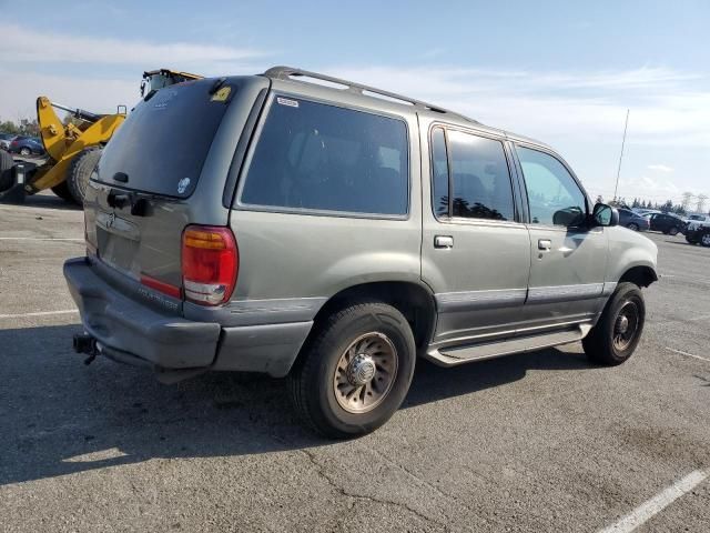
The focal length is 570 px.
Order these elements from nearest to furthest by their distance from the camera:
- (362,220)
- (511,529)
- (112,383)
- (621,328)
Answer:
1. (511,529)
2. (362,220)
3. (112,383)
4. (621,328)

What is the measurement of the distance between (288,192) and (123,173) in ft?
3.58

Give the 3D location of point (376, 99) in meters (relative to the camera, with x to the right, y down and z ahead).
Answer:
(0.13, -1.02, 3.50)

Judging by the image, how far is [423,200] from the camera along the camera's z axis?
357cm

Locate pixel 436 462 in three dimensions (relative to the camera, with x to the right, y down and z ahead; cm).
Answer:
(46, 111, 326)

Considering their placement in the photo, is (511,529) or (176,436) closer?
(511,529)

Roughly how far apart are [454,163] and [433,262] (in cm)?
72

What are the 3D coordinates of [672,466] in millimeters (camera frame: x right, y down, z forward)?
(1951, 1229, 3523)

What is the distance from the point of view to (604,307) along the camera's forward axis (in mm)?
5211

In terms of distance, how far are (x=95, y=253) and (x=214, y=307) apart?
4.59ft

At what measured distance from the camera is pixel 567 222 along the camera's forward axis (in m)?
4.68

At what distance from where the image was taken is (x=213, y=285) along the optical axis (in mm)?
2781

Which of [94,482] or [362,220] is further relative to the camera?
[362,220]

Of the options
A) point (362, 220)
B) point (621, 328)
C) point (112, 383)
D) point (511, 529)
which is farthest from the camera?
point (621, 328)

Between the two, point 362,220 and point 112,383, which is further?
point 112,383

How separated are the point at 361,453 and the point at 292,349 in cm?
76

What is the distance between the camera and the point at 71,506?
99.8 inches

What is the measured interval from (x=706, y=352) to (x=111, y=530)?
244 inches

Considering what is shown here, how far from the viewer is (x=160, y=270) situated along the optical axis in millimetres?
2967

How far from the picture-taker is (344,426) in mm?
3344

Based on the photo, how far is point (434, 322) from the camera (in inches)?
146

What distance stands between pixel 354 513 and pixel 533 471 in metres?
1.18

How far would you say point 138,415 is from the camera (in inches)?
135
